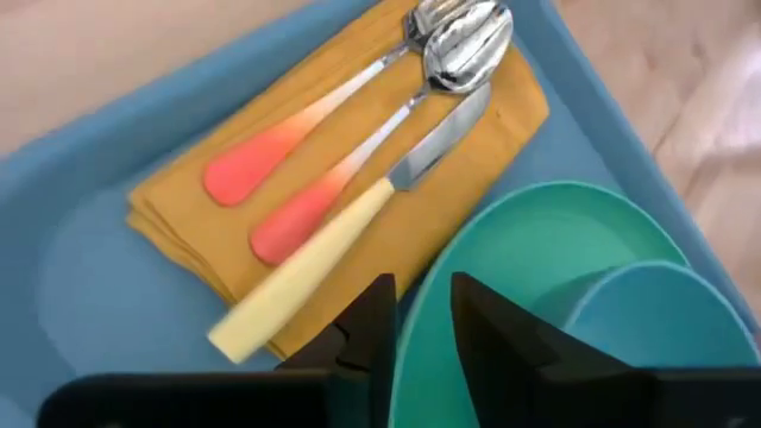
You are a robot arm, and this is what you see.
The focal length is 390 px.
> With the gripper at the image centre, which of its sides is less likely to bump the yellow napkin at (199,231), right or left?
right
> To drop the yellow napkin at (199,231) out of the shot soonest, which way should the camera pan, left or right?
right
